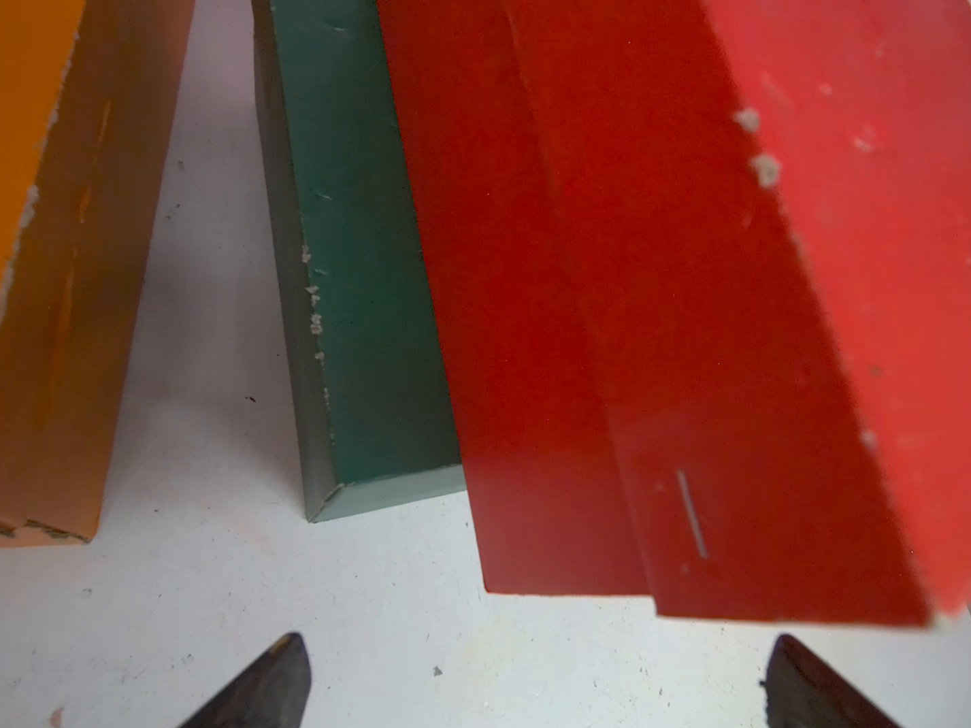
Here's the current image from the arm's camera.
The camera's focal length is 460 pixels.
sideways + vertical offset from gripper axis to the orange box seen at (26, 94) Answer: 133 millimeters to the left and 101 millimeters up
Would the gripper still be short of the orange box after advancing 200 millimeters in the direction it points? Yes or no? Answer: No
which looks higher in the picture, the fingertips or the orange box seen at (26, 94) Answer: The orange box seen at (26, 94)
